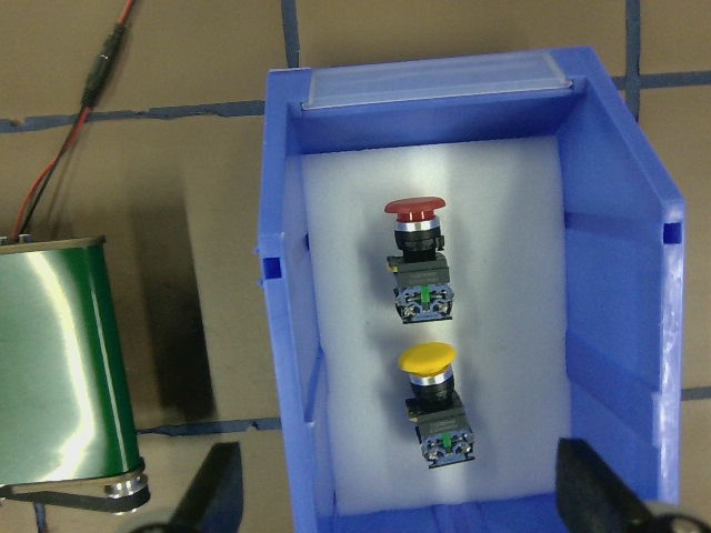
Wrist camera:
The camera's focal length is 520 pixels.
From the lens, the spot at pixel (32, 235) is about 38 centimetres away.
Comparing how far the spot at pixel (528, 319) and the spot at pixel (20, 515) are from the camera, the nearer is the spot at pixel (528, 319).
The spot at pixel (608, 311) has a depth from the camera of 31 centimetres.
